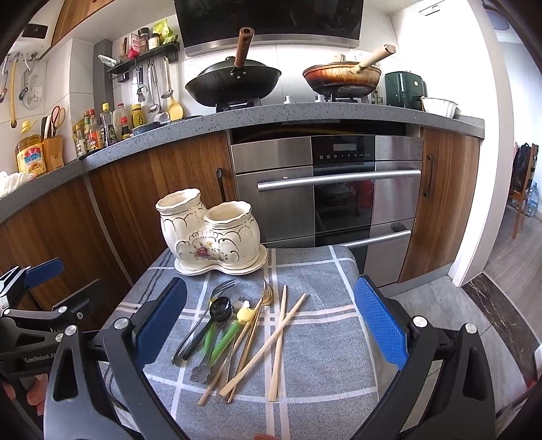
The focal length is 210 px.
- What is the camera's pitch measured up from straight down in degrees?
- 63 deg
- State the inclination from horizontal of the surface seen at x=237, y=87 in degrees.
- 41 deg
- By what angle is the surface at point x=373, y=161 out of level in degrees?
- 89 deg
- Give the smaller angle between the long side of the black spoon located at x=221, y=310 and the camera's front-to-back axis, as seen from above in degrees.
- 37 deg
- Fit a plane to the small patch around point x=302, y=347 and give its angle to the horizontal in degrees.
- 0 deg
